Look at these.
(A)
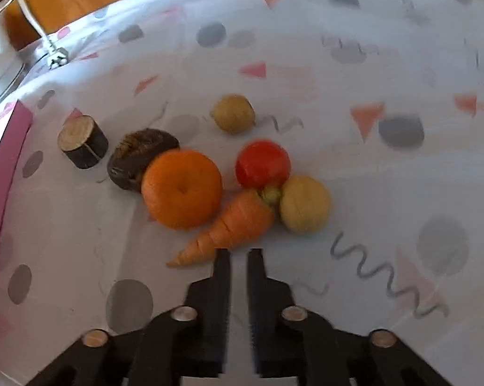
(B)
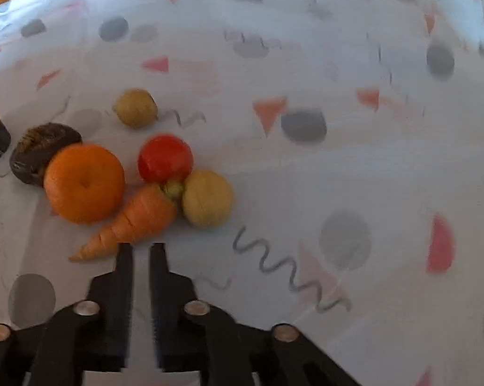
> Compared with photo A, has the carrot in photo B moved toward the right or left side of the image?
left
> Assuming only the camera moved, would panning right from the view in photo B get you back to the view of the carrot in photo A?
no
